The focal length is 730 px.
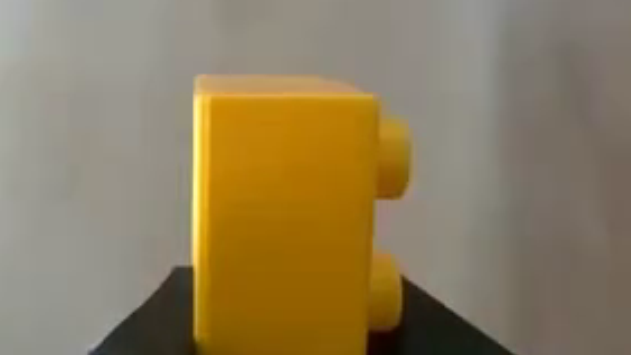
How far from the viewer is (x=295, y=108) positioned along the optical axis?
0.262ft

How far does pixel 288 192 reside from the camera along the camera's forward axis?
0.082m

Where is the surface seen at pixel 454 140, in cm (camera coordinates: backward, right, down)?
(-19.1, 3.4, -0.9)

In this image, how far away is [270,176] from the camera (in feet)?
0.266

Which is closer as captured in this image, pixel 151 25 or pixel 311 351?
pixel 311 351

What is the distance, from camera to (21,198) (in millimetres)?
210

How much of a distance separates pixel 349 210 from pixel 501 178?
113mm

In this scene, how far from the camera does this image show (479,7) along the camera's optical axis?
0.635ft

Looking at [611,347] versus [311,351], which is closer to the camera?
[311,351]

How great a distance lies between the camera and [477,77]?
0.192m

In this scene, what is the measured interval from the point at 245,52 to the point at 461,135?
0.062 m

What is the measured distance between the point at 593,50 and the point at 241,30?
0.090 m

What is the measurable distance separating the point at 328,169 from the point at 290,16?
128 mm

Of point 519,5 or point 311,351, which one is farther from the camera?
point 519,5

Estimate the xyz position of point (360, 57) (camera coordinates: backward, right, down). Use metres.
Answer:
(-0.197, 0.011, -0.032)

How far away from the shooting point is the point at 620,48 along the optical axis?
187mm

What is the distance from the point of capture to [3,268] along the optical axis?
0.682 feet

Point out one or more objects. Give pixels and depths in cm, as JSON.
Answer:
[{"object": "small yellow block", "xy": [284, 320], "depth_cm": 8.3}]
